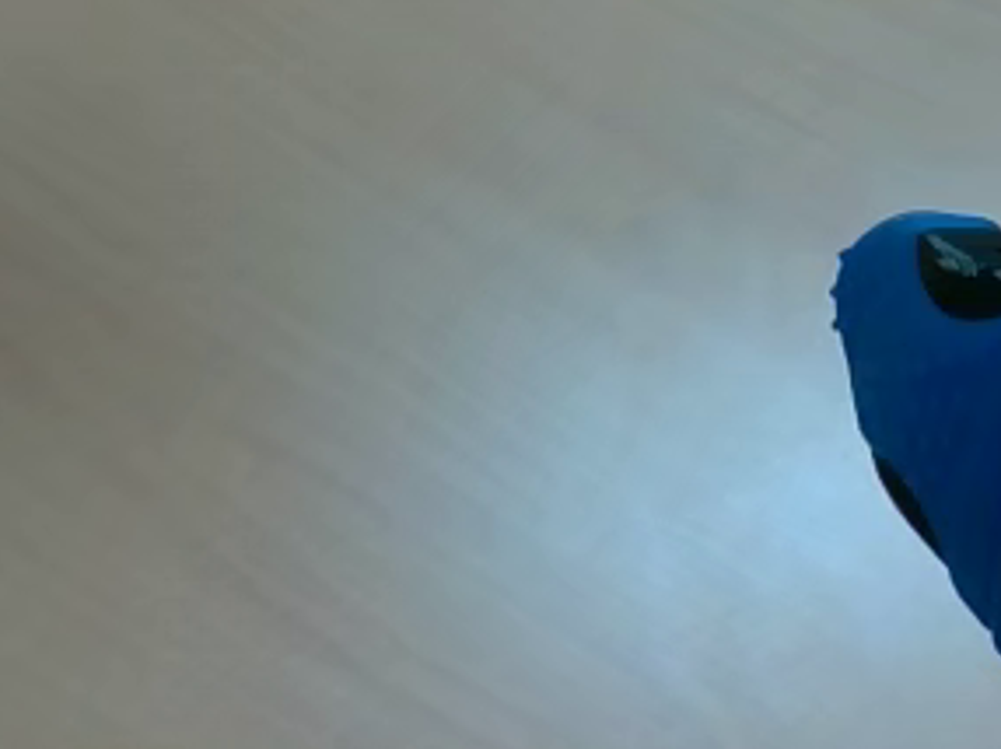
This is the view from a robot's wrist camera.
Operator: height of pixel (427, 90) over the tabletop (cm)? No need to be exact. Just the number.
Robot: 0
